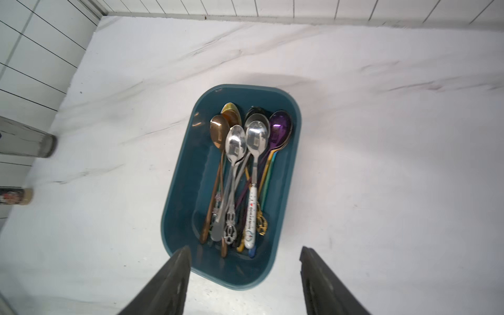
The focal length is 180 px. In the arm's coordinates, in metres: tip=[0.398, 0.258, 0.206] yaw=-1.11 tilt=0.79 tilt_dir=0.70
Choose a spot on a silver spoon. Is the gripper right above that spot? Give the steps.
Silver spoon: at (256, 138)
Spot straight below the gripper: (273, 231)
Offset right in the picture ~ -0.018 m
Offset up in the picture ~ 0.127 m
Picture right, in the arm's axes = (cos(yaw), sin(yaw)) = (cos(-1.11), sin(-1.11)) = (0.445, -0.896)
Picture up, in the arm's axes = (-sin(yaw), cos(yaw)) = (0.896, 0.445)
Move = offset right * picture right + offset up * picture up = -0.018 * (0.445, -0.896) + 0.127 * (0.896, 0.445) = (0.106, 0.073) m
Goal = tip + move = (0.398, 0.258) + (0.106, 0.073) = (0.504, 0.331) m
Length of the move = sqrt(0.106**2 + 0.073**2) = 0.129 m
Lined up (within 0.02 m)? 0.129 >= 0.02, so no
